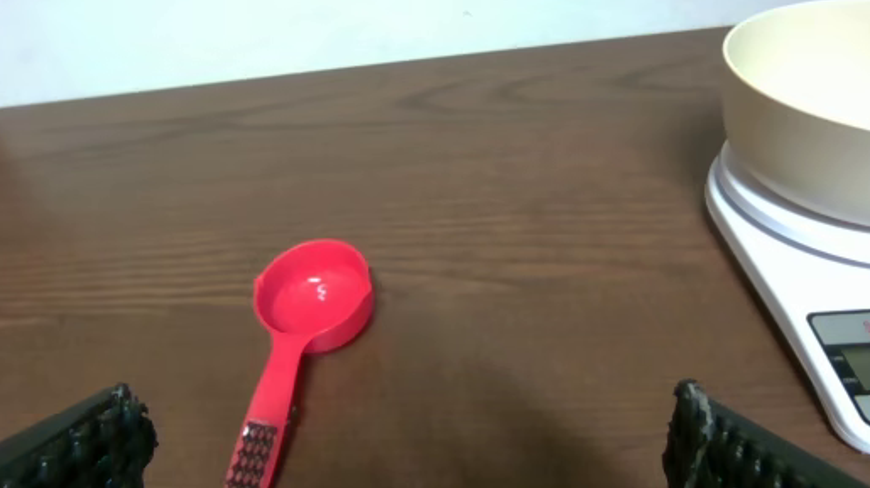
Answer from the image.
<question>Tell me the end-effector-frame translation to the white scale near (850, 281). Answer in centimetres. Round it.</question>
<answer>Right by 21 cm, down by 7 cm, forward by 16 cm</answer>
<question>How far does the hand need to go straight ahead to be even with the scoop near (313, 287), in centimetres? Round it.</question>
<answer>About 21 cm</answer>
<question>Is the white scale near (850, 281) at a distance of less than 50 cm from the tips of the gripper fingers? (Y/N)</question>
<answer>Y</answer>
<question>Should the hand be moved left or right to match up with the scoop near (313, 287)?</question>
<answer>Left</answer>
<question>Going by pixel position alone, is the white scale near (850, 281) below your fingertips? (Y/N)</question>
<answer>N</answer>
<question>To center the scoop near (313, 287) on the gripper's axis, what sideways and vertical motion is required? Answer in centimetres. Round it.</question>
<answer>Left by 6 cm, down by 10 cm</answer>
